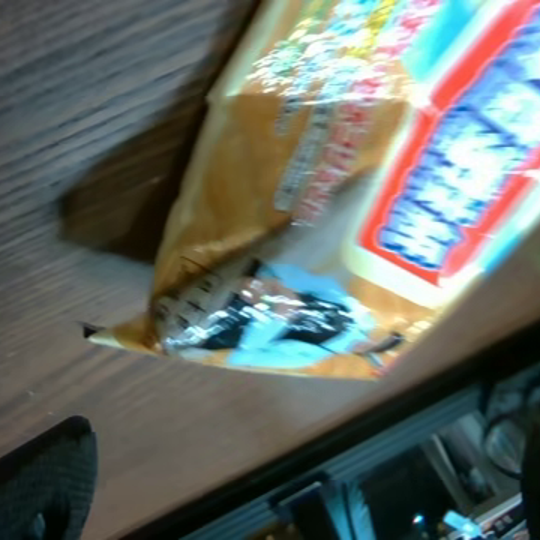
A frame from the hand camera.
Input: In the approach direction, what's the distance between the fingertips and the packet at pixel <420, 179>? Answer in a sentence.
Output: Along the gripper's pointing direction, the packet at pixel <420, 179> lies ahead of the fingertips by 6.5 cm.
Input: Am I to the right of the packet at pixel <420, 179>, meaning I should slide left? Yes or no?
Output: no
